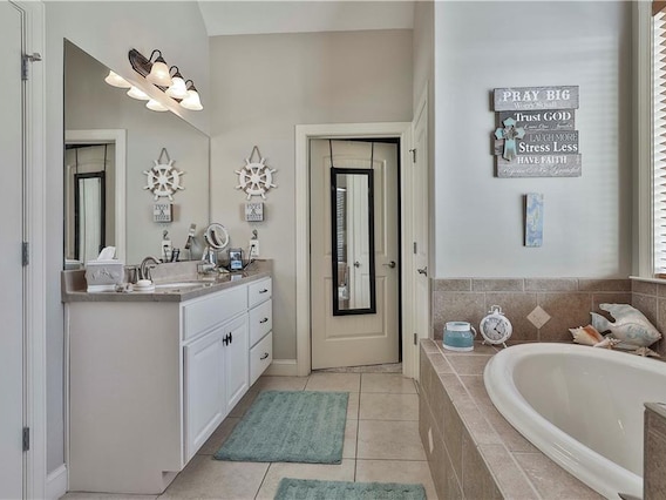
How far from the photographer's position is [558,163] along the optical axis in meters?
1.80

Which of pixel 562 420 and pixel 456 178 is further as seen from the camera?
pixel 456 178

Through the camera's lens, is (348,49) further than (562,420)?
Yes

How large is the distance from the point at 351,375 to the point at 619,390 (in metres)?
1.87

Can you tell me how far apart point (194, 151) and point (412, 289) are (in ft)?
6.61

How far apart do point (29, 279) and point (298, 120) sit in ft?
6.89

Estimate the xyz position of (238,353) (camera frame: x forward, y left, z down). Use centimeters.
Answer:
(207, 56, 62)

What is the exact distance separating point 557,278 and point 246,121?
2.54 m

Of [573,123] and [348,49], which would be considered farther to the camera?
[348,49]

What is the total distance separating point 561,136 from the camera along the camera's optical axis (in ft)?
5.90

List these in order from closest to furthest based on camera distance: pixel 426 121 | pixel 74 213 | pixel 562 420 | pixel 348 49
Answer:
1. pixel 562 420
2. pixel 74 213
3. pixel 426 121
4. pixel 348 49

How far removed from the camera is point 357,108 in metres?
2.83

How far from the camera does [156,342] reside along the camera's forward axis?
1471mm

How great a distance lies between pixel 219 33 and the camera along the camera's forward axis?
9.54ft

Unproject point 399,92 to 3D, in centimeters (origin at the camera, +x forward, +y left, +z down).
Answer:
(280, -55, -129)

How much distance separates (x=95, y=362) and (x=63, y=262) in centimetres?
46

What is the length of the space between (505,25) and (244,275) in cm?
220

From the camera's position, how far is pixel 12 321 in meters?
1.32

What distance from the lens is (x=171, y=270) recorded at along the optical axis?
2327 mm

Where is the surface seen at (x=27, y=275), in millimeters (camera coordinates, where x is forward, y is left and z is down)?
(1377, 1183, 98)

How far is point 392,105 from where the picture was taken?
9.20ft

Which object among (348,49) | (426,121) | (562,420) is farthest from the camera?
(348,49)

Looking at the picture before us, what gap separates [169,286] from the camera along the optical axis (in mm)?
1894
